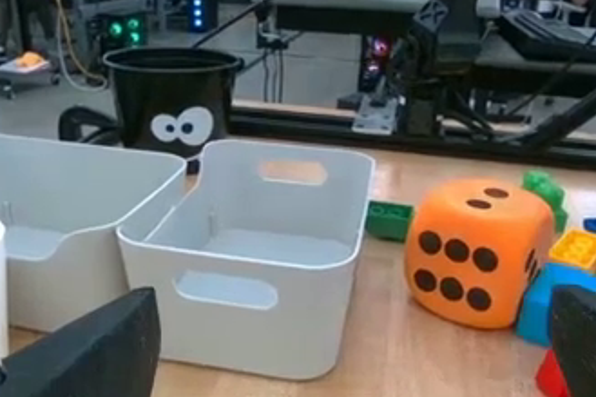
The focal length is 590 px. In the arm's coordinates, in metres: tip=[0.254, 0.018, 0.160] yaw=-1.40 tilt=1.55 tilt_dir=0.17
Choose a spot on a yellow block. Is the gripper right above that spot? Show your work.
Yellow block: pixel (578, 249)
Where the gripper would land: below the image
Gap right in the image ≈ 0.209 m
Gap up in the image ≈ 0.306 m
Image right, in the arm's axes = (cos(yaw), sin(yaw)) = (cos(-1.40), sin(-1.40)) = (0.170, -0.985)
Image up, in the arm's axes = (-sin(yaw), cos(yaw)) = (0.985, 0.170)
Move = gap right × image right + gap up × image up = 0.209 × (0.170, -0.985) + 0.306 × (0.985, 0.170) = (0.337, -0.154) m
Goal = tip + move = (0.254, 0.018) + (0.337, -0.154) = (0.591, -0.136) m
Distance to move = √(0.337² + (-0.154)²) = 0.371 m
Lined up (within 0.02 m)? 0.371 ≥ 0.02, so no
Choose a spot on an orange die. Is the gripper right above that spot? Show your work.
Orange die: pixel (479, 242)
Where the gripper would land: below the image
Gap right in the image ≈ 0.111 m
Gap up in the image ≈ 0.247 m
Image right, in the arm's axes = (cos(yaw), sin(yaw)) = (cos(-1.40), sin(-1.40)) = (0.170, -0.985)
Image up, in the arm's axes = (-sin(yaw), cos(yaw)) = (0.985, 0.170)
Move = gap right × image right + gap up × image up = 0.111 × (0.170, -0.985) + 0.247 × (0.985, 0.170) = (0.262, -0.067) m
Goal = tip + move = (0.254, 0.018) + (0.262, -0.067) = (0.516, -0.049) m
Distance to move = √(0.262² + (-0.067)²) = 0.270 m
Lined up (within 0.02 m)? 0.270 ≥ 0.02, so no
